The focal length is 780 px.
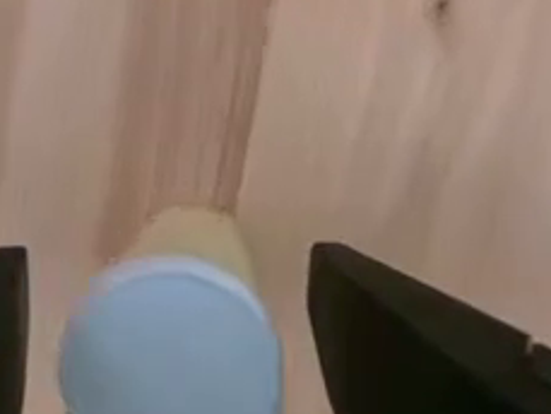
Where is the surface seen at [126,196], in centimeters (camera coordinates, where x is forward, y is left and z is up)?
(15.0, 2.9, 0.2)

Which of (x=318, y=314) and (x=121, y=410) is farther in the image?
(x=318, y=314)

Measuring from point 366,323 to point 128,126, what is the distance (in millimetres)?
72

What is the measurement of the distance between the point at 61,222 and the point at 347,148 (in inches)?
2.24

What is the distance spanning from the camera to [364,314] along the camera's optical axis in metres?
0.094

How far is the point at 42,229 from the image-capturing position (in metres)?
0.150

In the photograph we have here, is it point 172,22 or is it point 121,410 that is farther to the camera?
point 172,22

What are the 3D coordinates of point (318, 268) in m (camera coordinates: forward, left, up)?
(0.109, -0.005, -0.008)

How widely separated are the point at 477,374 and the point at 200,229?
5.6 centimetres

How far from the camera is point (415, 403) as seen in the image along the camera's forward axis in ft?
0.278

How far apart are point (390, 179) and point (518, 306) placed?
0.109 feet

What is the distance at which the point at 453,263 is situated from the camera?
0.512ft

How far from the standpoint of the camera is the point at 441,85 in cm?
15.0

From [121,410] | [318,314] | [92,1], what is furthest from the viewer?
[92,1]

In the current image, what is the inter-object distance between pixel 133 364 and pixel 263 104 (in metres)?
0.075

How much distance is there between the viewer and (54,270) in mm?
152

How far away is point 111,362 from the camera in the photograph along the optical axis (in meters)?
0.085

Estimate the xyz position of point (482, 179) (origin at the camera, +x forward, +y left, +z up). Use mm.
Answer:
(154, -37, 5)

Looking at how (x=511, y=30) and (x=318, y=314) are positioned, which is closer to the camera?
(x=318, y=314)

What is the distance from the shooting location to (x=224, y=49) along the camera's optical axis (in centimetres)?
14.7

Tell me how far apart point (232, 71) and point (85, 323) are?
0.075 m

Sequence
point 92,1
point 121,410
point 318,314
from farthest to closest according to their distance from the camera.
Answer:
point 92,1
point 318,314
point 121,410

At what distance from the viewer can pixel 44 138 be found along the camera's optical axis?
147 millimetres
